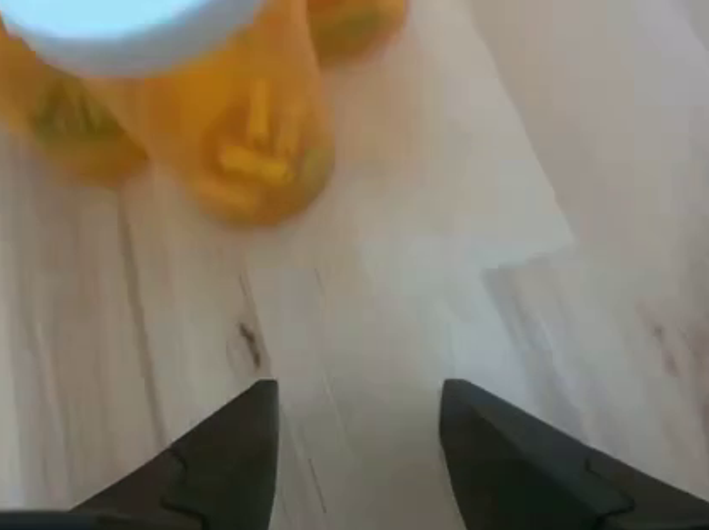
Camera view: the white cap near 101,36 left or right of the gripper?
left
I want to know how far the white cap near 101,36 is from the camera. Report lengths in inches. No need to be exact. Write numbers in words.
three inches
